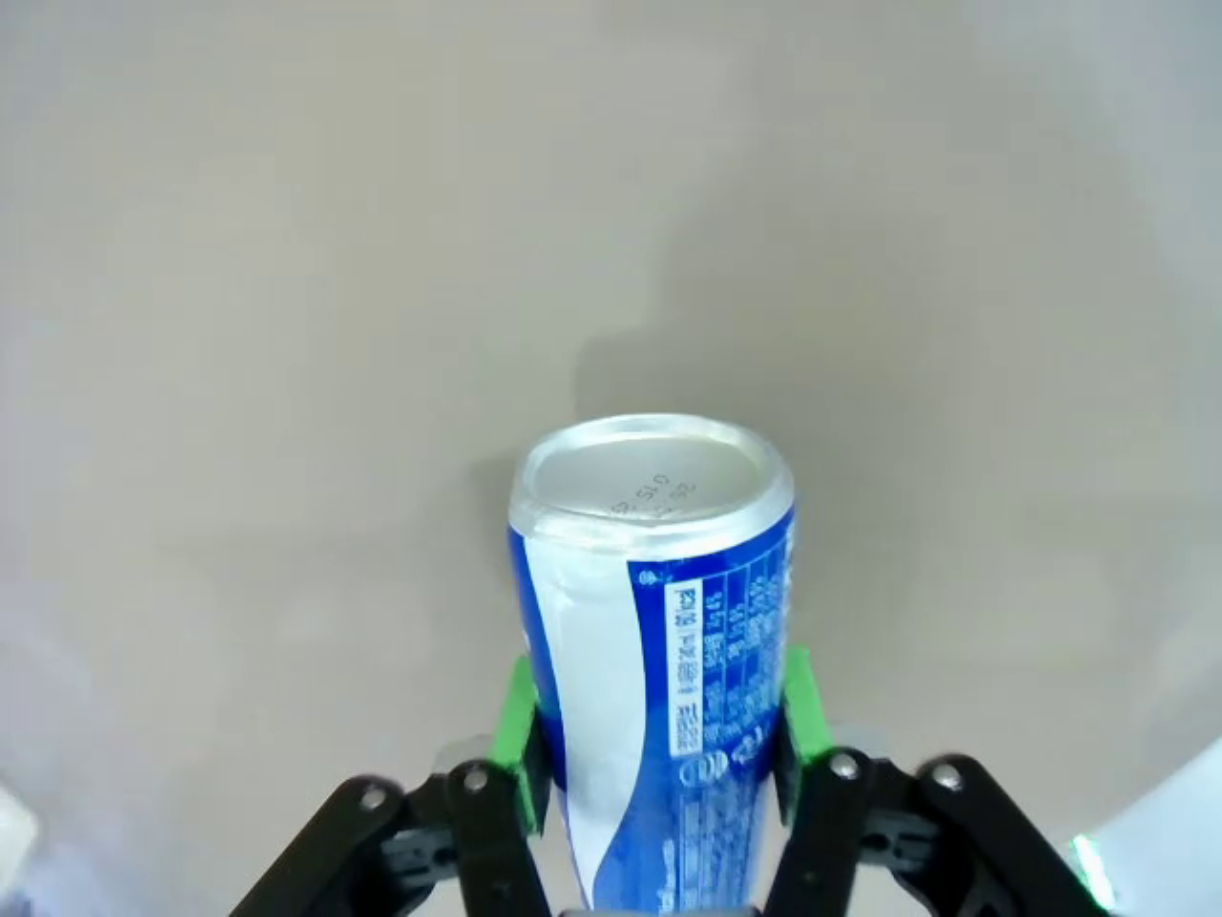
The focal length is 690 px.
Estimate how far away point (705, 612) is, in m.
0.095
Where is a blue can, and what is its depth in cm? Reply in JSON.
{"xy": [653, 652], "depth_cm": 9.6}
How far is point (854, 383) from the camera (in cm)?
13.0
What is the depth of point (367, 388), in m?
0.138
